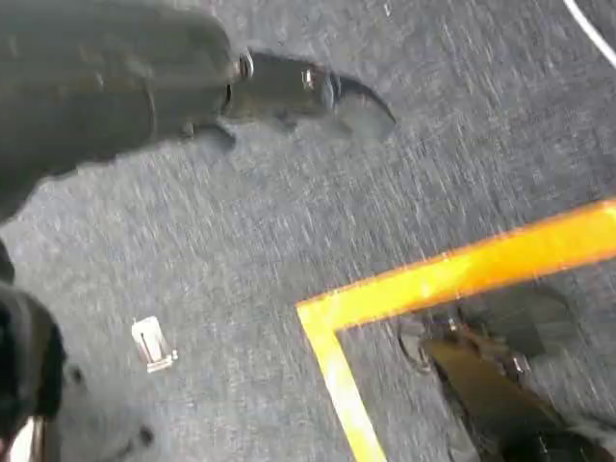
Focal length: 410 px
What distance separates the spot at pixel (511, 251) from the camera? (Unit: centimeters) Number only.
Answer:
58.1
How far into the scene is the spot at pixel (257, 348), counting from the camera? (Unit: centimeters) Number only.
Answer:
84.5
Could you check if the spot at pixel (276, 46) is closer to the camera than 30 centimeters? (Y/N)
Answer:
N
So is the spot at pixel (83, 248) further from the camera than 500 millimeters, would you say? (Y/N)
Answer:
Y
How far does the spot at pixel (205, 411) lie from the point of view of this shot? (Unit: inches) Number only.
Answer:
37.4
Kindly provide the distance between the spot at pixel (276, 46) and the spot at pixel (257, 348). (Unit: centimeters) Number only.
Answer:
57.9
